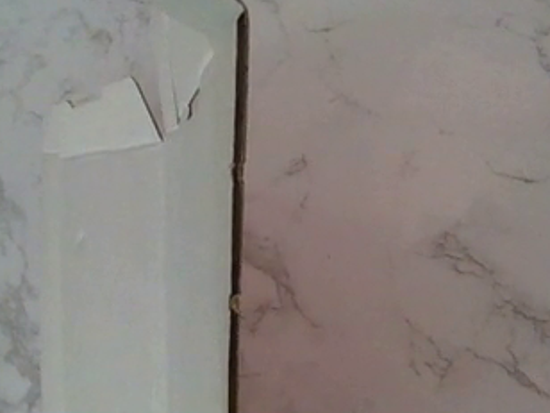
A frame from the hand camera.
<question>What's nearer the camera in this picture, the point at <541, 310> or the point at <47, 42>? Tell me briefly.</question>
<answer>The closer one is the point at <541, 310>.</answer>
<question>Is the point at <375, 276> at a shallower depth than the point at <58, 113>?</question>
<answer>Yes.</answer>
<question>how far away is the point at <279, 15> from the camera in this shot
Tell me briefly.</question>
<answer>It's roughly 37.6 centimeters from the lens.</answer>
<question>How far away from the viewer does the point at <165, 68> sit? Tell me briefly.</question>
<answer>41.1 centimeters.</answer>
<question>How far does the point at <99, 219> lie from the point of view of this shot? Tell me briefly.</question>
<answer>Its depth is about 40.7 centimeters.</answer>
<question>Any idea how far the point at <541, 310> is from the point at <47, 42>? Tell me briefly.</question>
<answer>Estimated: 37.7 centimeters.</answer>
